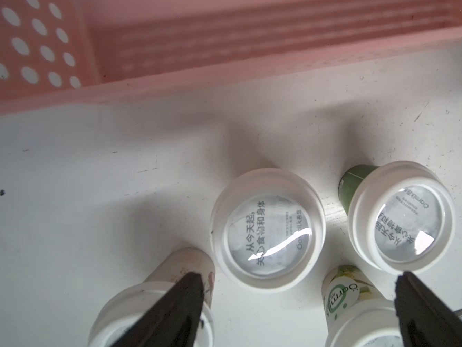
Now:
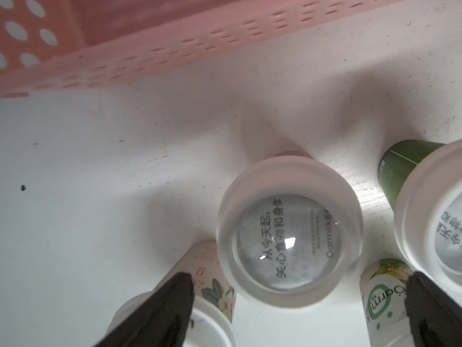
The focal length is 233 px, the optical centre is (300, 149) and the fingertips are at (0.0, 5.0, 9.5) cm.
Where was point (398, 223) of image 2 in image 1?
[350, 224]
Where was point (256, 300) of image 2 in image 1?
[239, 284]
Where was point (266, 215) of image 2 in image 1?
[251, 214]
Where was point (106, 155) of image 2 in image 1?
[98, 165]
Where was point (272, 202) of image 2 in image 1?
[257, 203]
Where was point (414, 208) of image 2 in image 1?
[360, 210]
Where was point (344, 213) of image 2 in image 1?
[311, 212]
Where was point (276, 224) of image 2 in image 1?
[258, 222]
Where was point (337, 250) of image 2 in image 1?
[305, 243]
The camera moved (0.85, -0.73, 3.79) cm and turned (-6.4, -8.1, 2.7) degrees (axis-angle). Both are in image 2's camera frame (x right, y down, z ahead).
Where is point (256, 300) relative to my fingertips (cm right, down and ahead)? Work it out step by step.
In image 1: (239, 284)
Lens distortion: small
Without the rotation = (239, 284) rotated by (6.4, 8.1, -2.7) degrees = (281, 250)
Disparity in y = 250 - 300 = -50 px
Pixels from centre = 250 - 149 = 101 px
Depth = (focal length * move down - pixels from centre * move ahead) / disparity = (233 * (-0.73) - 101 * 3.79) / (-50) = (-170.09 - 382.79) / (-50) = -552.88 / (-50) = 11.1 cm
Right of the camera ≈ -2.1 cm
Down from the camera ≈ 6.8 cm
Offset = (right, down, depth) - fingertips = (-2.1, 6.8, 11.1) - (0.0, 5.0, 9.5) = (-2.1, 1.8, 1.6) cm
Between the fingers? no
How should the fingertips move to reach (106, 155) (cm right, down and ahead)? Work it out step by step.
In image 1: (98, 165)
Lens distortion: small
Without the rotation = (98, 165) rotated by (6.4, 8.1, -2.7) degrees = (150, 146)
Disparity in x = 150 - 106 = 44 px
Pixels from centre = 150 - 300 = -150 px
Depth = (focal length * move right - pixels from centre * move ahead) / disparity = (233 * 0.85 - (-150) * 3.79) / 44 = (198.05 - (-568.5)) / 44 = 766.55 / 44 = 17.4 cm
Right of the camera = (x - centre x) * depth / focal length = (106 - 300) * 17.4 / 233 = -14.5 cm
Down from the camera = (y - centre y) * depth / focal length = (155 - 149) * 17.4 / 233 = 0.4 cm
Offset = (right, down, depth) - fingertips = (-14.5, 0.4, 17.4) - (0.0, 5.0, 9.5) = (-14.5, -4.6, 7.9) cm
Between the fingers? no
